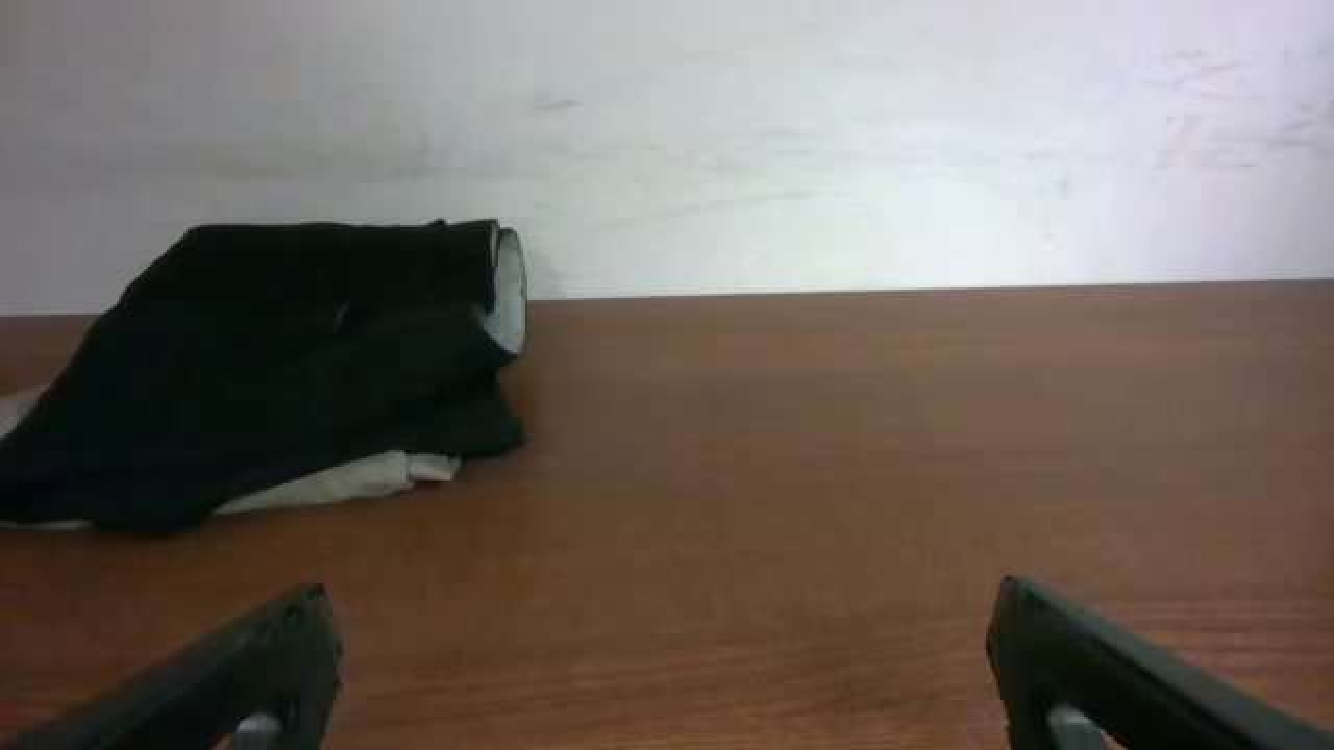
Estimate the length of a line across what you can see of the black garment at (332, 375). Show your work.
Real size: about 25.5 cm
Opposite edges: (56, 382), (500, 372)
Size in pixels = sqrt((500 - 56)^2 + (382 - 372)^2) = 444 px
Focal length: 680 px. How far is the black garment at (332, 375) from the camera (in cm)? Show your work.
Depth = focal length * real size / size in pixels = 680 * 25.5 / 444 = 39.1 cm
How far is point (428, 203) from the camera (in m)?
0.572
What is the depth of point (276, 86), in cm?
51.9
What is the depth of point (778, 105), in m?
0.555
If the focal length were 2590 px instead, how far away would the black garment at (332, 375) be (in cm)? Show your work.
Depth = focal length * real size / size in pixels = 2590 * 25.5 / 444 = 148.8 cm
